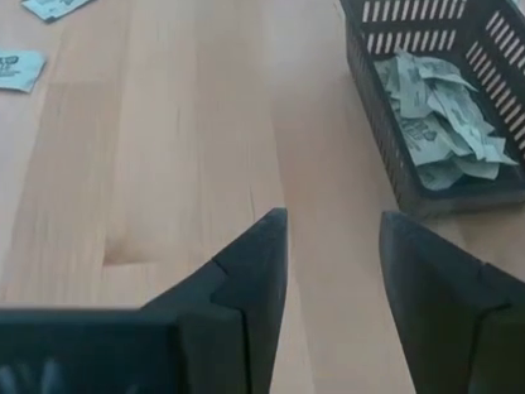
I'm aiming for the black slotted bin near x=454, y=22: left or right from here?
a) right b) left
a
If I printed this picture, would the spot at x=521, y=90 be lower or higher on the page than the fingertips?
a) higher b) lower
a
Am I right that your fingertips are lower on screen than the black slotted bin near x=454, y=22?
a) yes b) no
a
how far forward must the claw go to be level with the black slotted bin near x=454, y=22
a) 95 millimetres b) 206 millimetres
b
